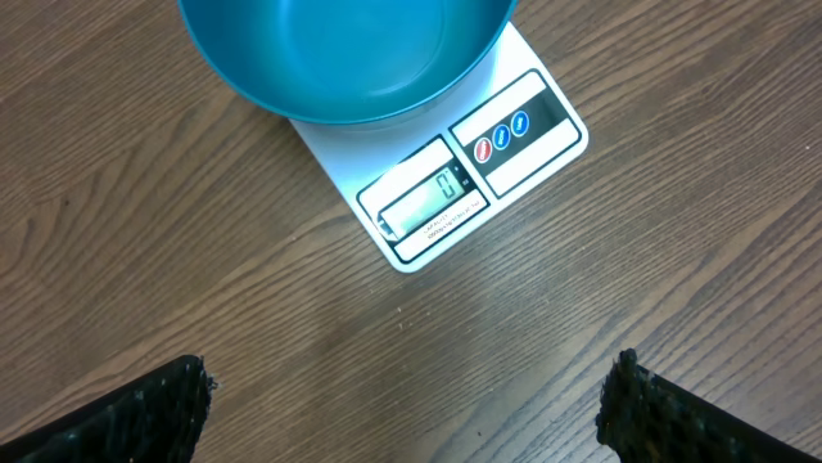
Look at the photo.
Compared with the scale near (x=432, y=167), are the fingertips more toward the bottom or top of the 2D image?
Bottom

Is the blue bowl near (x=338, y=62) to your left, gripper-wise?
Yes

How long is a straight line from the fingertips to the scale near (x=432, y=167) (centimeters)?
18.6 cm

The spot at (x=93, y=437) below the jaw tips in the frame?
Yes

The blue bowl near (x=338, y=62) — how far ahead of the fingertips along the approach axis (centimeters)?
21.3 cm

